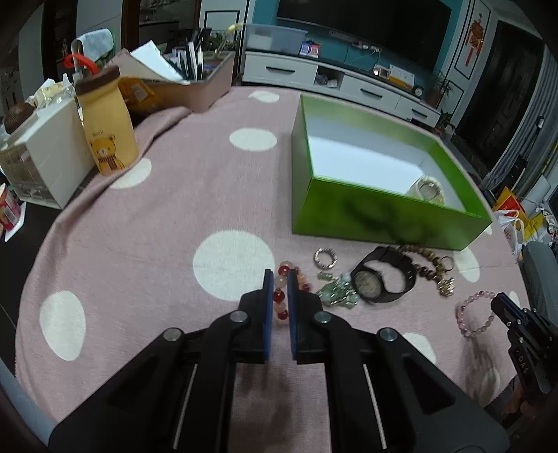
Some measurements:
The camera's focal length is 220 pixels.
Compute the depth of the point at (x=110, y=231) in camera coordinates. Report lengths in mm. around 172 millimetres
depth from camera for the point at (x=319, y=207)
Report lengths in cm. around 17.9 centimetres
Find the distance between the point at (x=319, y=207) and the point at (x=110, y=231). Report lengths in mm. around 212 millimetres
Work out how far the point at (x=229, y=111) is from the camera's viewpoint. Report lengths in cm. around 36.3 centimetres
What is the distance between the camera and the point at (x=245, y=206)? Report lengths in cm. around 22.4 centimetres
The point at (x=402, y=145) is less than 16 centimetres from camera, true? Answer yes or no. no
